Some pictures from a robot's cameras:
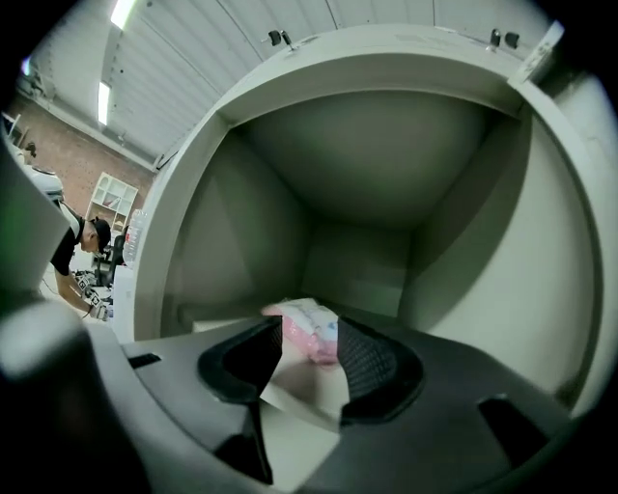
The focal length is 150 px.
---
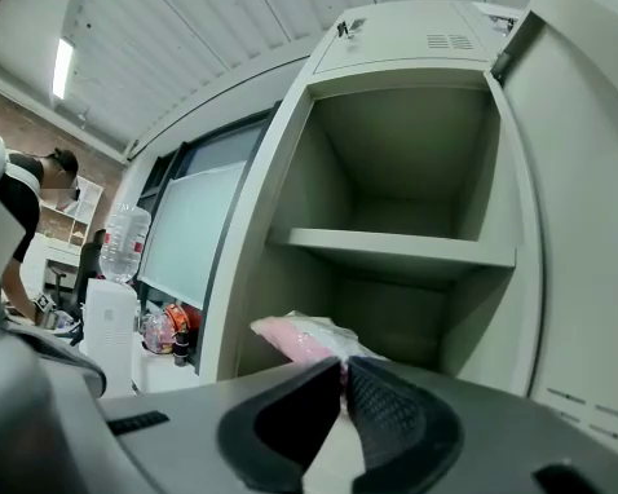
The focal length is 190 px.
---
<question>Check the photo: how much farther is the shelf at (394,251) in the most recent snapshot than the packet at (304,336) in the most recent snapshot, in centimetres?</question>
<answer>5.2</answer>
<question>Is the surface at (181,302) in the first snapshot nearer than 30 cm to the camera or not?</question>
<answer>yes</answer>
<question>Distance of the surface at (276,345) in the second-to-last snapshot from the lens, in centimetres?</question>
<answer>8.6</answer>
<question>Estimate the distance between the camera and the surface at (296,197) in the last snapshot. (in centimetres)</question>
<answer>31.5</answer>
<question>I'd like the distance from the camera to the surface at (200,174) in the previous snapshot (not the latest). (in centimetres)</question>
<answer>10.9</answer>
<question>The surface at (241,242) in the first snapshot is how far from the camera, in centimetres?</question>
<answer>20.8</answer>
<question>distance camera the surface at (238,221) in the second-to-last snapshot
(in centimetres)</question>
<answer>19.5</answer>
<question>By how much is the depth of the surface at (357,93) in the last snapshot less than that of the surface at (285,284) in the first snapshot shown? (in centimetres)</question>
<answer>11.2</answer>
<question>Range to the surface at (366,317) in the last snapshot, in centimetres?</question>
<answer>49.5</answer>
